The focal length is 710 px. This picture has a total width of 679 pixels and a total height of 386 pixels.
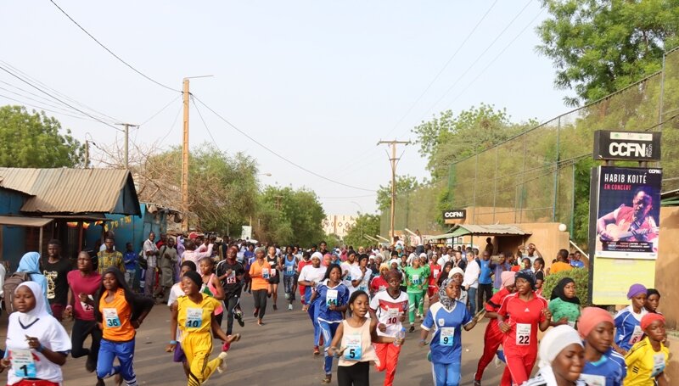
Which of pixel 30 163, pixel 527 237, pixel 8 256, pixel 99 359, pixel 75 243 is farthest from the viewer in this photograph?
pixel 30 163

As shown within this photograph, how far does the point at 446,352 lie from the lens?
797 cm

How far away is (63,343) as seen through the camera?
5711mm

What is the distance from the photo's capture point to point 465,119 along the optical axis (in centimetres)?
6278

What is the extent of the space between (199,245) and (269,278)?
674 cm

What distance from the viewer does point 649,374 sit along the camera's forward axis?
6.37 m

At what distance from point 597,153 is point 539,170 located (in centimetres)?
1375

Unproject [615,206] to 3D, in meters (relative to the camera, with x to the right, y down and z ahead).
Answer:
(4.57, 0.22, 11.69)

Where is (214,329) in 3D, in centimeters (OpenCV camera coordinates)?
(-140, 152, 787)

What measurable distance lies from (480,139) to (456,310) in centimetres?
5044

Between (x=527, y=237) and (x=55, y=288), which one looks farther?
(x=527, y=237)

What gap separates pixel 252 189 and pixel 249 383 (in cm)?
4598

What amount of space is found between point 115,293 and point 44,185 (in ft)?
38.3

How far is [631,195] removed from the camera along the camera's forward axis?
11711 mm

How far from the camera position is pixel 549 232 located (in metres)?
23.0

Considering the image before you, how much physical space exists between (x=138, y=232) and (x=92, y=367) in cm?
1589

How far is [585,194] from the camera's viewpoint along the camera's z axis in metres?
23.6

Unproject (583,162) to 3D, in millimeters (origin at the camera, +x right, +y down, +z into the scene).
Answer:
(8125, -1017, 23516)

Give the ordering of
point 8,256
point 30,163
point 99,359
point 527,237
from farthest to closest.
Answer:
point 30,163 > point 527,237 > point 8,256 > point 99,359

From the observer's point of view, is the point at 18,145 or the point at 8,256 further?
the point at 18,145

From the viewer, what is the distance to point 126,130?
117 ft

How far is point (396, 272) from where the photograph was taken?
31.1 feet

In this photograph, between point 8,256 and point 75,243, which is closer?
point 8,256
